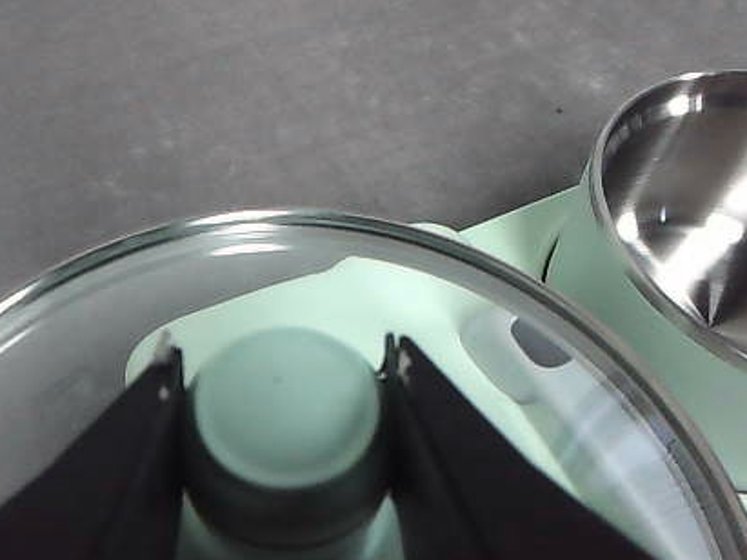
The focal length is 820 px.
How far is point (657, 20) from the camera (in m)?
0.604
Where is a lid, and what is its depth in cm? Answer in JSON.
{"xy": [8, 435], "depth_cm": 16.3}
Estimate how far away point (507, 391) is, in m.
0.166
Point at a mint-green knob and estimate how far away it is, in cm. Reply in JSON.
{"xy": [286, 455], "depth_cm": 10.6}
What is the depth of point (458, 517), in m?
0.081
